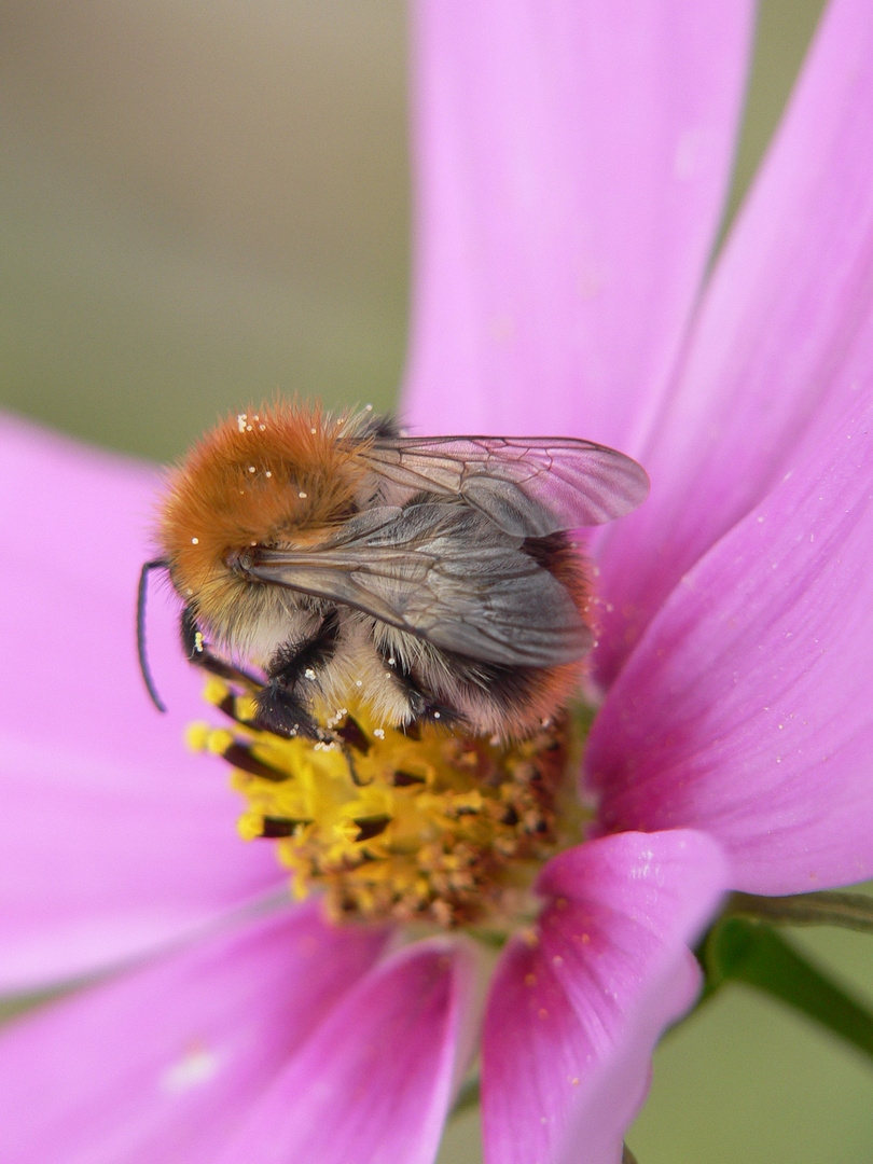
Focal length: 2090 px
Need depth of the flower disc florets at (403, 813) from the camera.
0.061 metres

